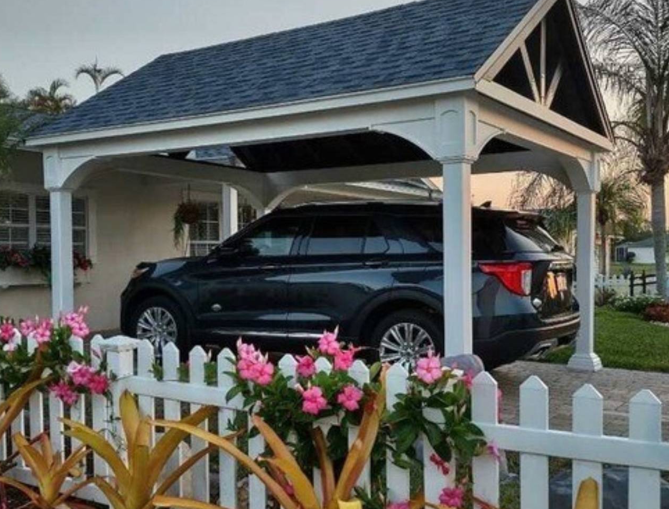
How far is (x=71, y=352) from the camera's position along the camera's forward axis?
382cm

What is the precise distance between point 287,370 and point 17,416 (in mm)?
2137

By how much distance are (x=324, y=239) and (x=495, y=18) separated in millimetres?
2766

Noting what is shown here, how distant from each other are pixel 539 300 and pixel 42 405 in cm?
426

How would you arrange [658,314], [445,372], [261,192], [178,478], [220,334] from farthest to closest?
[658,314] > [261,192] > [220,334] > [178,478] > [445,372]

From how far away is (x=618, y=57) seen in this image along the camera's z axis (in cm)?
1499

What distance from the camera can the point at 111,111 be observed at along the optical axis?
800 cm

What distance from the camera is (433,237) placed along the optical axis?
21.1 ft

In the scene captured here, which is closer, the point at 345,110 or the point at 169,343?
the point at 169,343

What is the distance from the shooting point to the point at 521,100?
6.14 m

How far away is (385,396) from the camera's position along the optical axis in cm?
275

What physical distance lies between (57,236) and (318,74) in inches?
146

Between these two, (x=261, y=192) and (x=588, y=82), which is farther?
(x=261, y=192)

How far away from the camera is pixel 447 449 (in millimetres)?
2642

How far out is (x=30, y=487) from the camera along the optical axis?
4054mm

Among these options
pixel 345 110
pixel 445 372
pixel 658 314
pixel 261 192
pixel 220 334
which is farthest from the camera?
pixel 658 314

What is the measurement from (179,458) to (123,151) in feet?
16.1

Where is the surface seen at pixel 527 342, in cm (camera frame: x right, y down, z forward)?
(176, 80, 614)

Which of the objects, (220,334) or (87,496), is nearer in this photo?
(87,496)

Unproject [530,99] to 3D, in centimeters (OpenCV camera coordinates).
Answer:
(200, -158, 684)

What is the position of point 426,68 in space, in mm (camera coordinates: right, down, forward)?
(773, -1563, 5658)

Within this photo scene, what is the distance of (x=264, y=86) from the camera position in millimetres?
6920

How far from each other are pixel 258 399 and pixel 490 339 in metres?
3.52
